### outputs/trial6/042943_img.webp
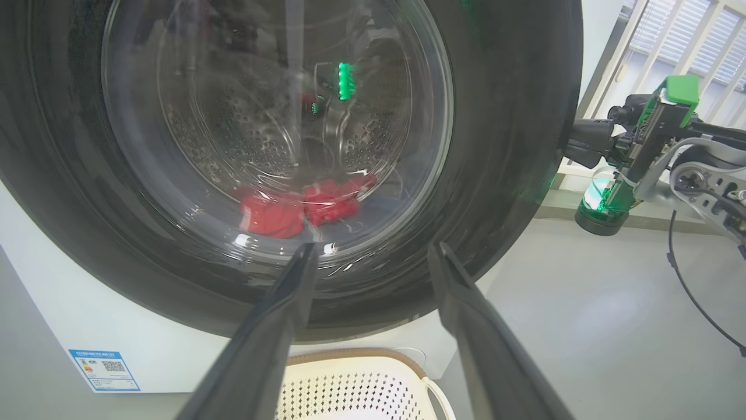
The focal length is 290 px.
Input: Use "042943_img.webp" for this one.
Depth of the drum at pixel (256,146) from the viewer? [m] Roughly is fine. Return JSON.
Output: {"estimate_m": 0.34}
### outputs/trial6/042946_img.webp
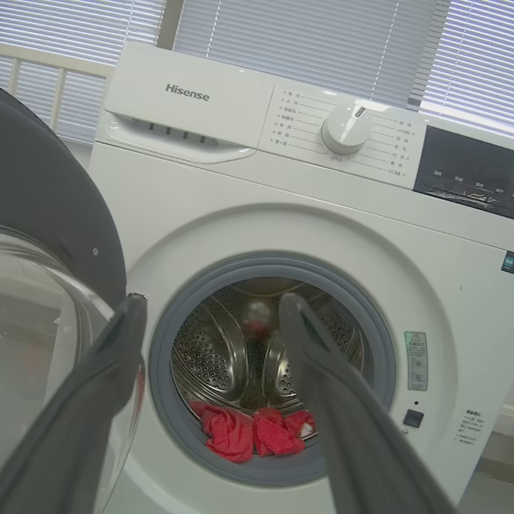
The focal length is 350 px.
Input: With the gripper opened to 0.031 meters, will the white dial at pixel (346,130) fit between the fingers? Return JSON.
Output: {"estimate": false}
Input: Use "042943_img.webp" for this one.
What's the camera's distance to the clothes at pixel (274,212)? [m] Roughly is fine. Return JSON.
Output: {"estimate_m": 0.36}
